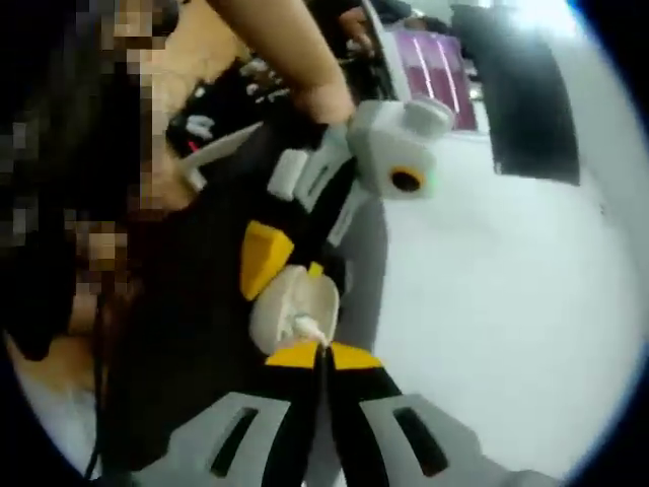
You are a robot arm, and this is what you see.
### The point at (239, 162) is how far from the camera? Use mm. Digits only.
138

### Compared with the small white earphone at pixel (304, 327), is the point at (422, 306) farther from the camera?
Yes

### camera to the point at (340, 212) distance pls
Use mm. Digits only.
178

### Identify whichever of the point at (210, 250) and the point at (273, 395) lies farther from the camera.
point at (210, 250)

